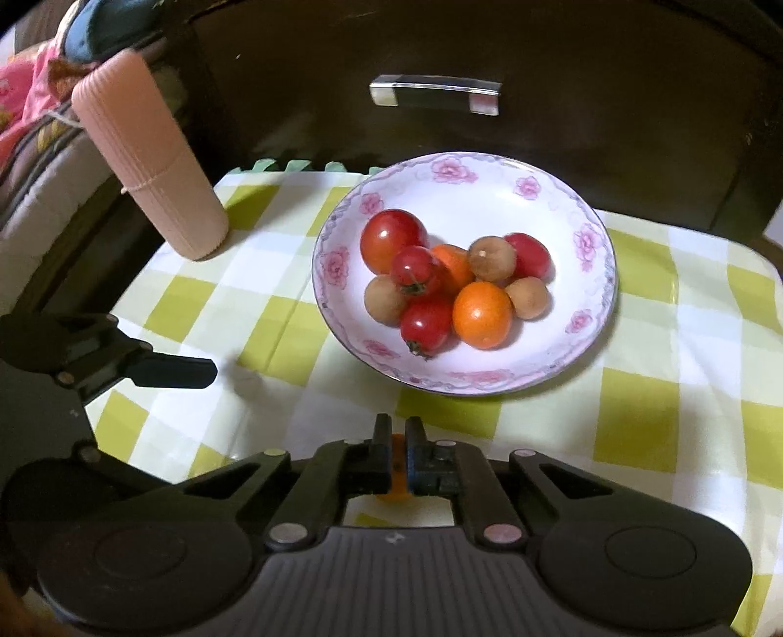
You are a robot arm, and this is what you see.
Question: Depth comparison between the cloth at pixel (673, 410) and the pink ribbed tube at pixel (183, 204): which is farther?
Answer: the pink ribbed tube

